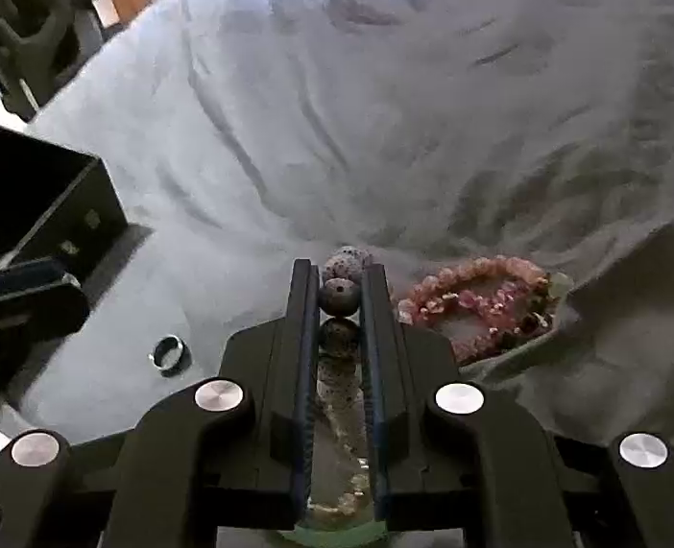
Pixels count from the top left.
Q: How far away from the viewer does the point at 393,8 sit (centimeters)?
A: 46.0
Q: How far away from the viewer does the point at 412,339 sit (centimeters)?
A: 10.1
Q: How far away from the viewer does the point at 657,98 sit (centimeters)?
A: 24.7
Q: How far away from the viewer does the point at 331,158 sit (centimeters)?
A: 35.2
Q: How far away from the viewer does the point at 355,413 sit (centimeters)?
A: 13.2
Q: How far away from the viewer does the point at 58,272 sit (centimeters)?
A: 20.0
